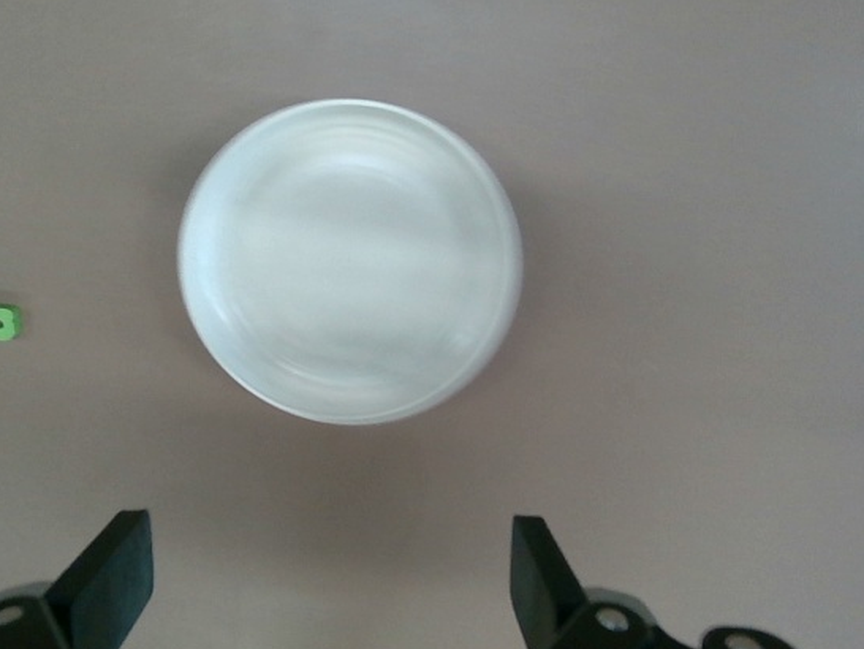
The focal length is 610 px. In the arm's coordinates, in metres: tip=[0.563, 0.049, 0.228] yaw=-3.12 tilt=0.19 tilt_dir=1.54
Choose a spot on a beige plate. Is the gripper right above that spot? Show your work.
Beige plate: pixel (350, 258)
Going straight down, the gripper lands at: (359, 287)
Error right in the image ≈ -0.005 m
Error up in the image ≈ 0.018 m
Image right, in the arm's axes = (cos(yaw), sin(yaw)) = (cos(-3.12), sin(-3.12)) = (-1.000, -0.022)
Image up, in the arm's axes = (-sin(yaw), cos(yaw)) = (0.022, -1.000)
Move = error right × image right + error up × image up = -0.005 × (-1.000, -0.022) + 0.018 × (0.022, -1.000) = (0.005, -0.018) m
New position = tip + move = (0.563, 0.049) + (0.005, -0.018) = (0.568, 0.031) m
Distance to move = √(0.005² + (-0.018)²) = 0.019 m
Lined up (within 0.02 m)? 0.019 < 0.02, so yes
